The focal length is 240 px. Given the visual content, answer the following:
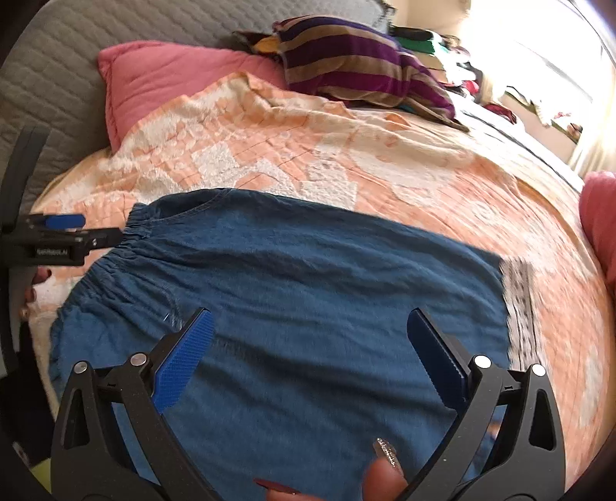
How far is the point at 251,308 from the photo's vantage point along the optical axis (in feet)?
0.600

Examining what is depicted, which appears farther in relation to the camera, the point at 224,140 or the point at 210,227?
the point at 224,140

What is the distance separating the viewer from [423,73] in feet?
1.638

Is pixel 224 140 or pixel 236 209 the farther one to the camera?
pixel 224 140

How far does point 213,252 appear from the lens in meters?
0.207

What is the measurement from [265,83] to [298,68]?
0.099m

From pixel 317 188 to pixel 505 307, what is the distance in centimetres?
28.6

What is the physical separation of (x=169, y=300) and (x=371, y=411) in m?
0.181

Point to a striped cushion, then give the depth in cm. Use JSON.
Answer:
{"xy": [358, 66], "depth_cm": 44.2}

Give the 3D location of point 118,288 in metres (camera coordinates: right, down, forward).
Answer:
(-0.179, 0.041, 0.169)

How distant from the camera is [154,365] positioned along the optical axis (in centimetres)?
6.0

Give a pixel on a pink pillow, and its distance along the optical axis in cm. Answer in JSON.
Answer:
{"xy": [162, 81], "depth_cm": 35.2}

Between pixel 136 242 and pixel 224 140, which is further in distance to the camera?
pixel 224 140

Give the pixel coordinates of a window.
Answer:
(539,58)

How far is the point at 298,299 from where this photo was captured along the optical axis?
191mm

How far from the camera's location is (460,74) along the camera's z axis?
44.99 inches

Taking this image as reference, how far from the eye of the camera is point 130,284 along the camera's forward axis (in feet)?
0.579

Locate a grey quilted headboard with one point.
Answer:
(58, 85)

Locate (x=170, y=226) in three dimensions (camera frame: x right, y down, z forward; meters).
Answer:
(-0.150, -0.021, 0.228)

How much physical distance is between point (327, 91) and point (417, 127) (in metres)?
0.238

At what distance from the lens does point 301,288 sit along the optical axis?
0.659ft
